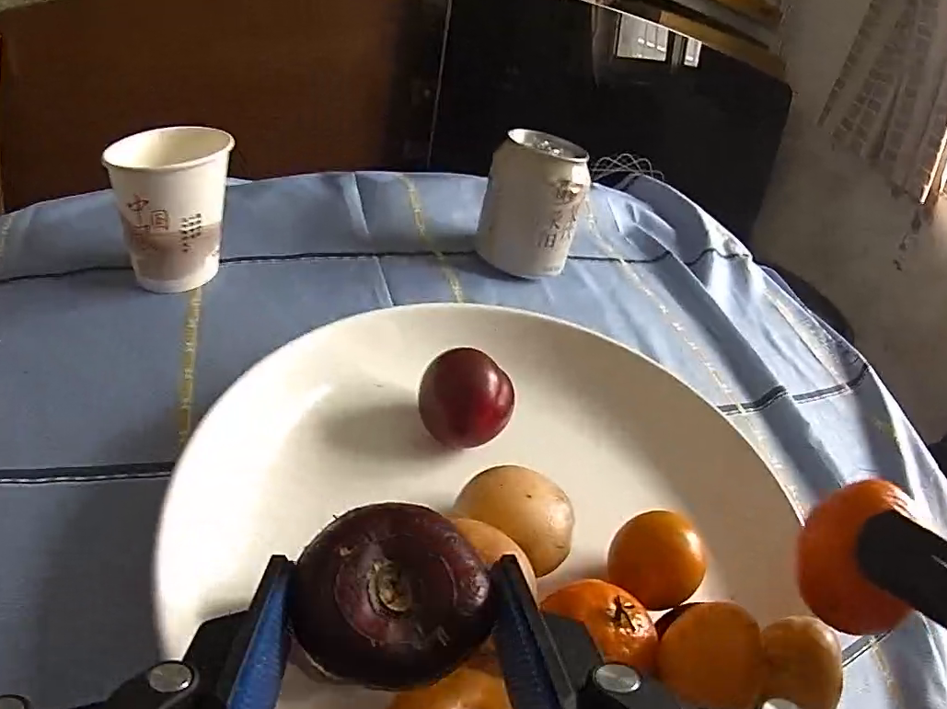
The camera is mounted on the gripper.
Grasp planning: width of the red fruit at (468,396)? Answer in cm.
The true width of the red fruit at (468,396) is 3.9 cm.
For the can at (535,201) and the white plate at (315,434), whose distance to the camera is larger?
In this photo, of the can at (535,201) and the white plate at (315,434), the more distant one is the can.
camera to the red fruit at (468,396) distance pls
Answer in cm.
Measured from the camera, the red fruit at (468,396) is 22.0 cm away.
